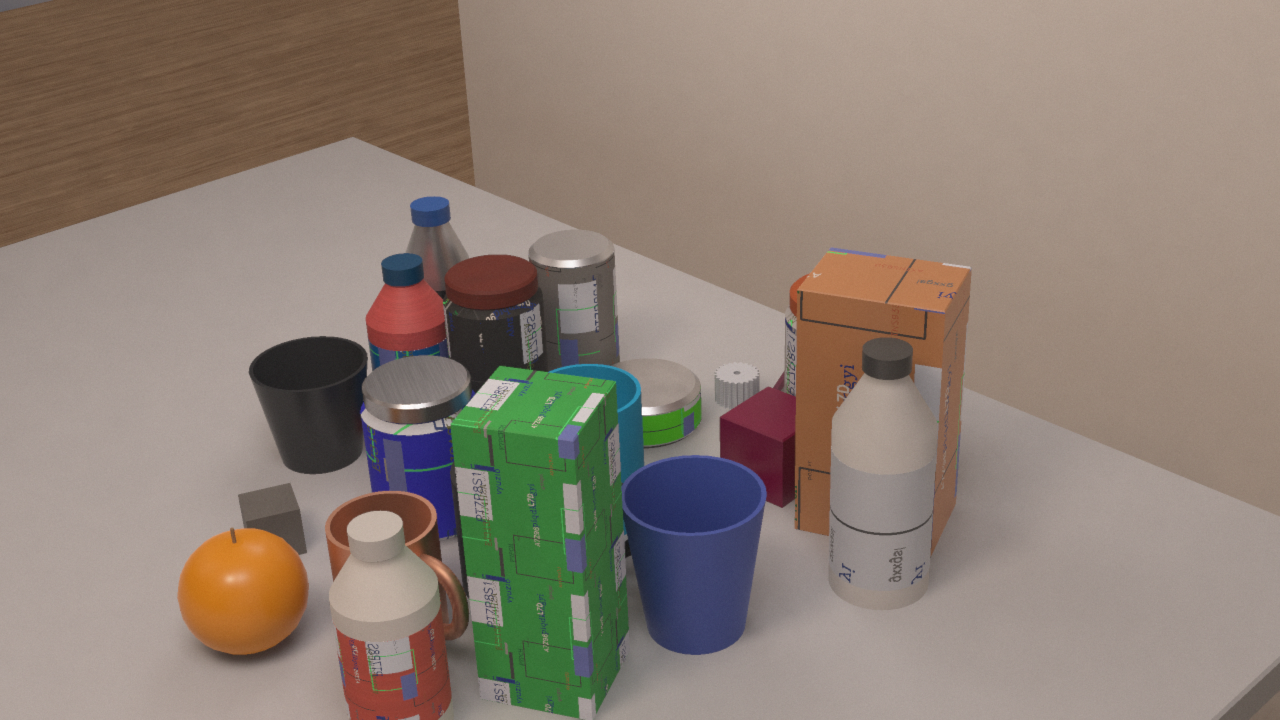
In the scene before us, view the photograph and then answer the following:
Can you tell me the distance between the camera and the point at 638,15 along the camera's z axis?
1.631 metres

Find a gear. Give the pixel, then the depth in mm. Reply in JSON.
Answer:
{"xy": [735, 384], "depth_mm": 1212}

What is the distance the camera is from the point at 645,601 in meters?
0.962

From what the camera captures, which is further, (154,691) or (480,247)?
(480,247)

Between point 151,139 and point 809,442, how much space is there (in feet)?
11.034

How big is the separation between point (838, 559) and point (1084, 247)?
1.519ft

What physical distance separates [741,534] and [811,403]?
14.0cm

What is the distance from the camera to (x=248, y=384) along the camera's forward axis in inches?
50.78

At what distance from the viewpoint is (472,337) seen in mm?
1109

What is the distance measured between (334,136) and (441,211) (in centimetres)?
292.0

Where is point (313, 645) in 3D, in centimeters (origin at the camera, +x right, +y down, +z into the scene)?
(-20.4, 17.8, 98.6)

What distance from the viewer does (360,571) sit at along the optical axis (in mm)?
854

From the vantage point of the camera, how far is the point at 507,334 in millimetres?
1107

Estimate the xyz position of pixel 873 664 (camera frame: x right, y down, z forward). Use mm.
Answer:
(140, 183, 949)

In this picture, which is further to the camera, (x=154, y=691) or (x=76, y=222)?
(x=76, y=222)

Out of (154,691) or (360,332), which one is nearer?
(154,691)

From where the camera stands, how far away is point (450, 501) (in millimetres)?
1064

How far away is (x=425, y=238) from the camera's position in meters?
1.209

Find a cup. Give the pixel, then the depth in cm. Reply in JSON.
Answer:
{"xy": [694, 567], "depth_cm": 92.1}
